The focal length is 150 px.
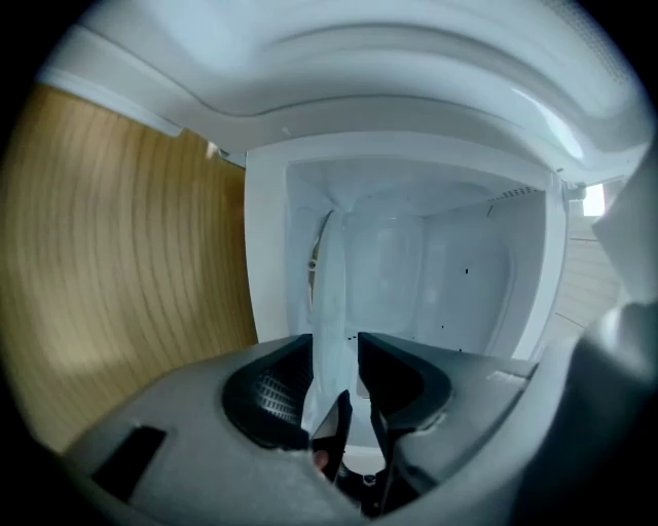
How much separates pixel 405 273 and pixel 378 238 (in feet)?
0.310

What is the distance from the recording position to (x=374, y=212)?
284mm

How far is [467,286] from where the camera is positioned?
0.574 feet

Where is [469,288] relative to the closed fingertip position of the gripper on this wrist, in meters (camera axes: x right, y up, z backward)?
(0.181, 0.016, -0.061)

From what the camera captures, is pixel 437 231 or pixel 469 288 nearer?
pixel 469 288

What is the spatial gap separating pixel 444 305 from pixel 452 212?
0.502 ft

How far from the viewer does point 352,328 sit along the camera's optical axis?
35.4cm

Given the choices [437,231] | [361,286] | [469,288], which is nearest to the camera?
[469,288]

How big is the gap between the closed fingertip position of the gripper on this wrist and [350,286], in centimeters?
23.1

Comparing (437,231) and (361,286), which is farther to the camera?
(361,286)

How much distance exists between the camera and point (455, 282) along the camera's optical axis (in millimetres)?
200

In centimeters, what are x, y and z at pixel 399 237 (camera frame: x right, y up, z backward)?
(13.8, 4.7, -30.0)

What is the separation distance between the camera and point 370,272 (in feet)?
1.068

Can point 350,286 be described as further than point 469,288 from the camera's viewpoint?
Yes

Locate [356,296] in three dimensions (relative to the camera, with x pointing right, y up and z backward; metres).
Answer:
(0.055, -0.080, -0.341)

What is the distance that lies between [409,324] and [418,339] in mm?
43

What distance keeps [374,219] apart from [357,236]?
50mm

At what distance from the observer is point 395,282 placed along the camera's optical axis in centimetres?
31.8

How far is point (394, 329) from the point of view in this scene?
33.6 cm

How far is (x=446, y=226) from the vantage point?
0.214m

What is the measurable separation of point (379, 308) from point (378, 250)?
0.439 feet

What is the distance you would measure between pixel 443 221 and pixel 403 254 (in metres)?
0.106

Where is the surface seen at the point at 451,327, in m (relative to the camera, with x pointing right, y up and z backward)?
(0.190, -0.105, -0.198)

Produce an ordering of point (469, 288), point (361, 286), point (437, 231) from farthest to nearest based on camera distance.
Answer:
point (361, 286)
point (437, 231)
point (469, 288)

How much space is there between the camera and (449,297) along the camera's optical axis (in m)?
0.212
